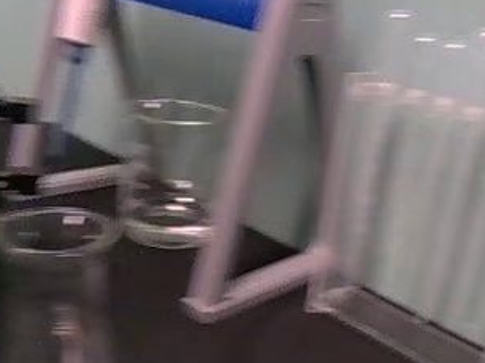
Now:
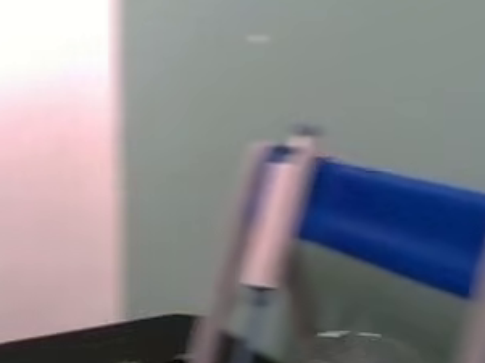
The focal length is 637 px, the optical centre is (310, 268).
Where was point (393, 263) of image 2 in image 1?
[194, 6]
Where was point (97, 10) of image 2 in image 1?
out of view
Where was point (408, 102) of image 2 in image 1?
out of view
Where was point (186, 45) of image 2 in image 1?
out of view
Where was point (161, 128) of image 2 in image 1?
out of view
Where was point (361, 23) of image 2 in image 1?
out of view
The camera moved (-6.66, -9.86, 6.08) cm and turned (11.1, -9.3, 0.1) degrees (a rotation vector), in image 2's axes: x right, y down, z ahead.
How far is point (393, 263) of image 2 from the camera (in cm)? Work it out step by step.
Match in image 1: (194, 6)
Lens distortion: small
Corrected for the turn = (194, 6) rotated by (-11.1, 9.3, -0.1) degrees = (302, 144)
Parallax in y = 144 - 263 = -119 px
Pixels from centre = 144 - 268 = -124 px
Depth = (focal length × move down - pixels from centre × move ahead) / parallax = (637 × (-9.86) - (-124) × 6.08) / (-119) = (-6280.82 - (-753.92)) / (-119) = -5526.9 / (-119) = 46.4 cm
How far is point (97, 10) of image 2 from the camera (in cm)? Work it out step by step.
Match in image 1: out of view, so can't triangulate
Depth ≈ 97.1 cm
